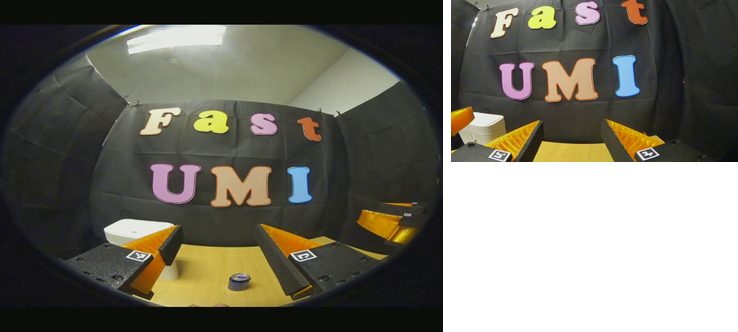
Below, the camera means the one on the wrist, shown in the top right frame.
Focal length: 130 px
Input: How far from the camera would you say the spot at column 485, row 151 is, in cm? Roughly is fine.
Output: 5 centimetres
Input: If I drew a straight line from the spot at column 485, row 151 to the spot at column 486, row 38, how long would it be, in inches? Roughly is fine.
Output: 51 inches
